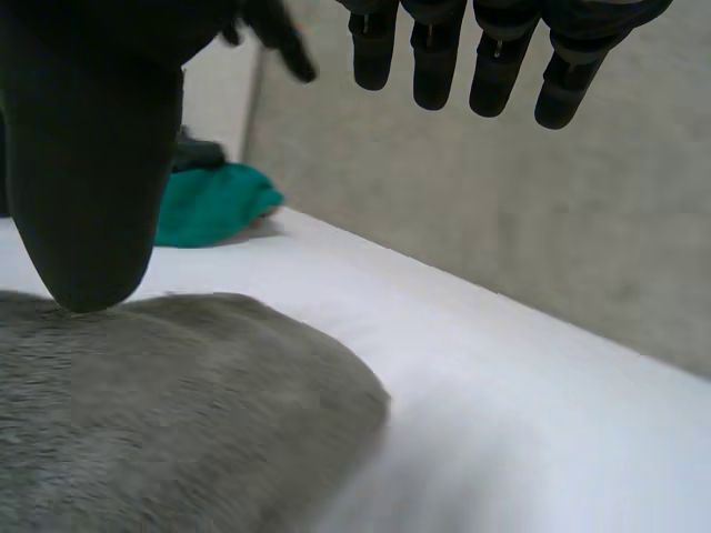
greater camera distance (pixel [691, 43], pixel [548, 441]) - pixel [691, 43]
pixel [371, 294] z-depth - 52.9 cm
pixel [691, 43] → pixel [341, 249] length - 51.8 cm
